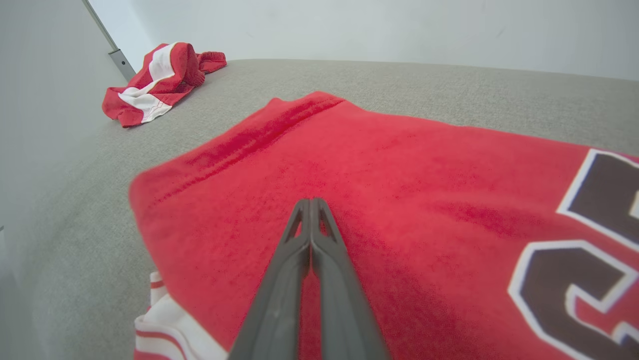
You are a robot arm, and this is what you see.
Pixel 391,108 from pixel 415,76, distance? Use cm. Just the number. 8.1
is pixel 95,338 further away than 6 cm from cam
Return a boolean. True
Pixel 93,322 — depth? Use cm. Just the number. 15.1
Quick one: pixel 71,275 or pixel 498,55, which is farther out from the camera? pixel 498,55
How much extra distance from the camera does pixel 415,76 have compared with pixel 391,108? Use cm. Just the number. 4.6
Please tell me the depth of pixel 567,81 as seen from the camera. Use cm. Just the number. 20.9
